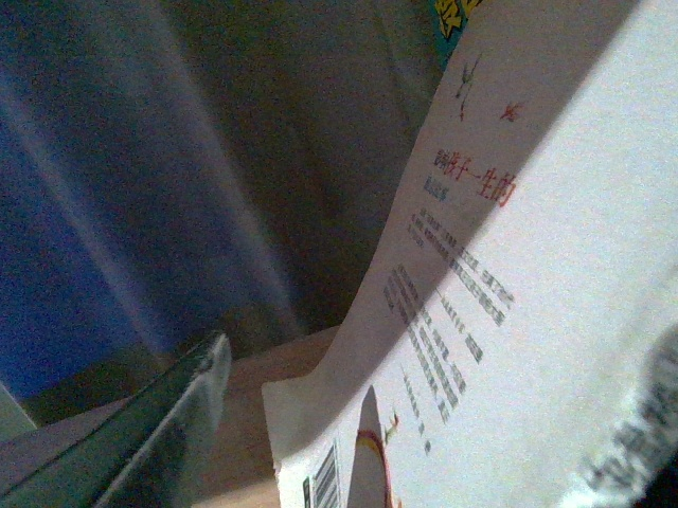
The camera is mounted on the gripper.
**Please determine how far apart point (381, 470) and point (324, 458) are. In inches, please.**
2.3 inches

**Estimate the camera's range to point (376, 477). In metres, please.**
0.116 metres

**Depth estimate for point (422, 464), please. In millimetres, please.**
95 millimetres

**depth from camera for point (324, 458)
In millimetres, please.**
165 millimetres

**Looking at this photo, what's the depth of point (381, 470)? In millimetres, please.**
115 millimetres

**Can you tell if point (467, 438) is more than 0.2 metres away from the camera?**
No

